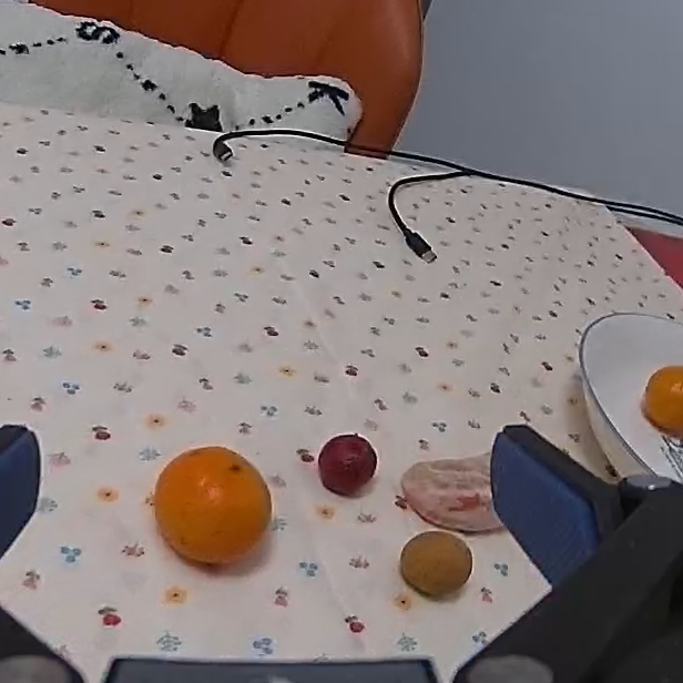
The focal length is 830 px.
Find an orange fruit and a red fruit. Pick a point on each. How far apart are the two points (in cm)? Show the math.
Orange fruit: pixel (212, 499), depth: about 27.2 cm
Red fruit: pixel (347, 459), depth: about 33.2 cm
Gap across the image: about 5.2 cm
Depth gap = 33.2 - 27.2 = 6.0 cm
Total distance = sqrt(gap across the image^2 + depth gap^2) = sqrt(5.2^2 + 6.0^2) = 7.9 cm
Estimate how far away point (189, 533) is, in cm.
27.0
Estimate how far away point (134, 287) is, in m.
0.42
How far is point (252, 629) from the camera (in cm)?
26.3
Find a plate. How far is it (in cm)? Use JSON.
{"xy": [624, 349], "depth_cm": 46.9}
